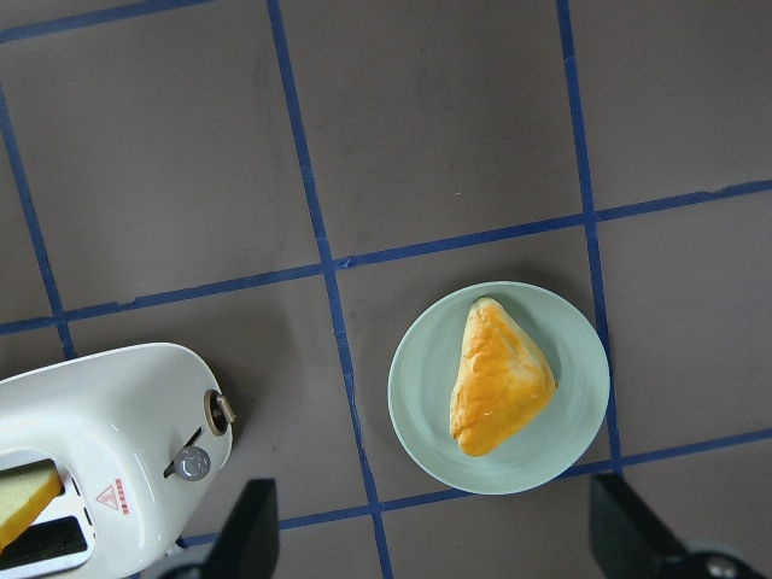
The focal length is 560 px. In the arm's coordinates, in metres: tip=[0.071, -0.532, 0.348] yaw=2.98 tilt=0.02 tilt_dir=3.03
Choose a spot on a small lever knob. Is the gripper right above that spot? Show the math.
Small lever knob: at (192, 463)
Where the gripper would land: (393, 310)
Gap right in the image ≈ -0.142 m
Gap up in the image ≈ -0.082 m
Image right, in the arm's axes = (cos(yaw), sin(yaw)) = (cos(2.98), sin(2.98)) = (-0.987, 0.161)
Image up, in the arm's axes = (-sin(yaw), cos(yaw)) = (-0.161, -0.987)
Move = gap right × image right + gap up × image up = -0.142 × (-0.987, 0.161) + (-0.082) × (-0.161, -0.987) = (0.153, 0.058) m
New position = tip + move = (0.071, -0.532) + (0.153, 0.058) = (0.224, -0.474) m
Length of the move = √(0.153² + 0.058²) = 0.164 m
Lined up (within 0.02 m)? 0.164 ≥ 0.02, so no
